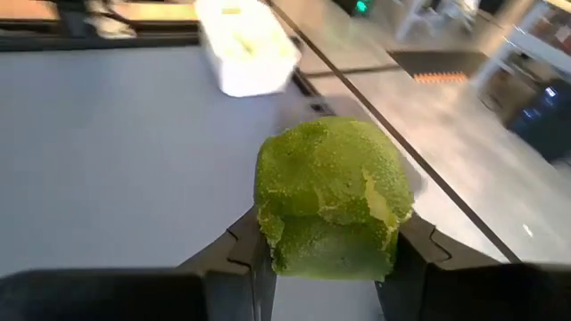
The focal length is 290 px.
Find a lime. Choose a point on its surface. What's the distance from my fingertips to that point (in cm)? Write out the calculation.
Where the fingertips would meet: pixel (314, 210), depth ~ 10.9 cm
Lime: pixel (331, 187), depth ~ 7.4 cm
Ahead = object depth - fingertip depth = 7.4 - 10.9 = -3.5 cm
Right of the fingertips ~ 0.1 cm
Down from the fingertips ~ -1.2 cm
Distance = sqrt(ahead**2 + right**2 + down**2) = sqrt((-3.5)**2 + 0.1**2 + (-1.2)**2) = 3.7 cm
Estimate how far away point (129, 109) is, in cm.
46.2
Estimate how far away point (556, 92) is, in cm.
212.8
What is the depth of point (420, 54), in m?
3.055
